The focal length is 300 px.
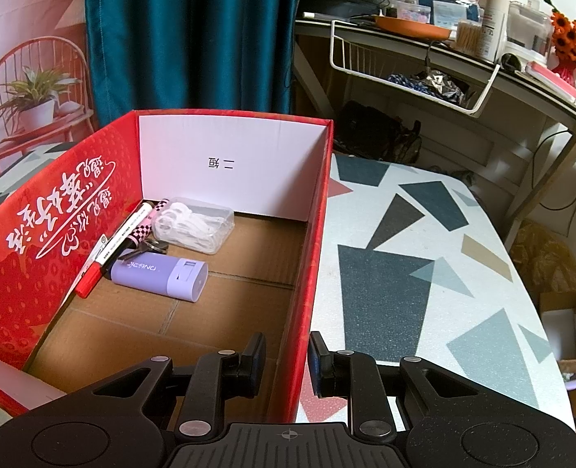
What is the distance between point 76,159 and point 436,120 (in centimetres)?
110.4

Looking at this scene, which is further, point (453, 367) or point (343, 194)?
point (343, 194)

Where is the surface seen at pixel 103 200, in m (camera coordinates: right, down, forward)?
(-0.188, -0.039, 0.274)

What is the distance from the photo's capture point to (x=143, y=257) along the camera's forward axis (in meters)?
0.259

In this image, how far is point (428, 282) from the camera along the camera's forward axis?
0.305 meters

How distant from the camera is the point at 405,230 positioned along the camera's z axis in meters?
0.377

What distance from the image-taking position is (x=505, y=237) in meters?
0.784

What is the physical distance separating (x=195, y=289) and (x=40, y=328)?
0.148 metres

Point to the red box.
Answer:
(300, 267)

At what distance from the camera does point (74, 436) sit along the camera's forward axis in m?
0.042

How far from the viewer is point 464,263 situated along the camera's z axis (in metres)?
0.338

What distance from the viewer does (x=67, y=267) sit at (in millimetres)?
226

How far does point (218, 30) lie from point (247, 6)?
0.109 m

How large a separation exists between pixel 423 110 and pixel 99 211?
42.86 inches

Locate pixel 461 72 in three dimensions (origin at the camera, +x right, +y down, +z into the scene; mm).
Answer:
(320, -311, 450)

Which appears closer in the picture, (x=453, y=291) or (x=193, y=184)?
(x=453, y=291)

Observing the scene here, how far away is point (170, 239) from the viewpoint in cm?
30.1

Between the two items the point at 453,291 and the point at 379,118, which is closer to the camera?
the point at 453,291
